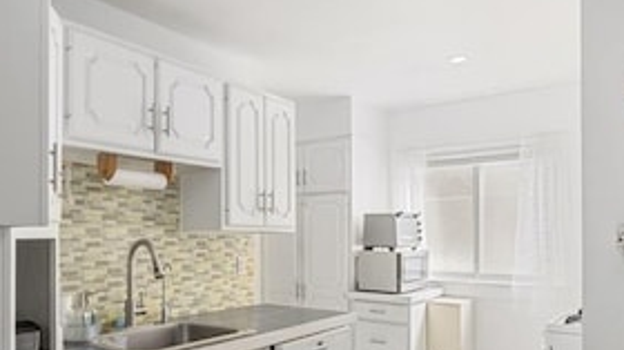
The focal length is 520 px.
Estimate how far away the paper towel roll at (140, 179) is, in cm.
243.3
